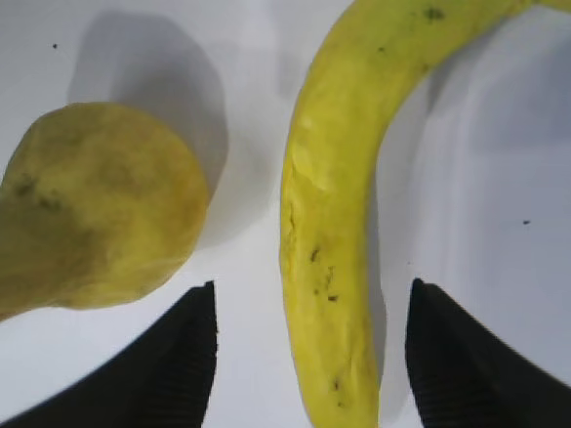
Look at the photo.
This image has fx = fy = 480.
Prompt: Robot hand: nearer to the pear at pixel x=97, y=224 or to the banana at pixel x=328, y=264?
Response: the banana

